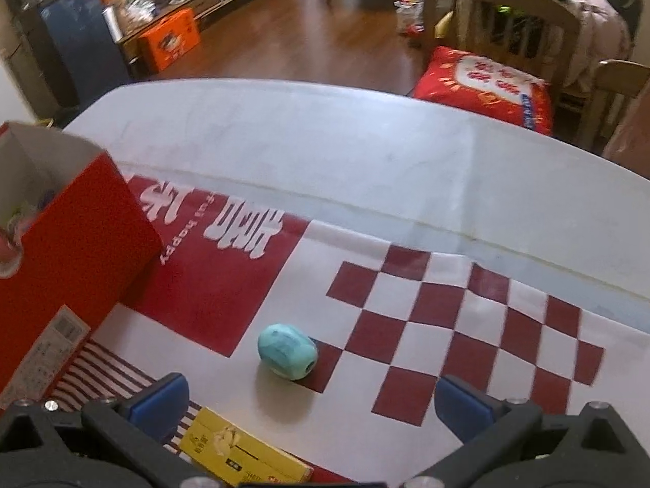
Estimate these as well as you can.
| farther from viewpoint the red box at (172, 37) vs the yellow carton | The red box. |
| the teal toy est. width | 4cm. |
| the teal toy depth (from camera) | 23cm. |
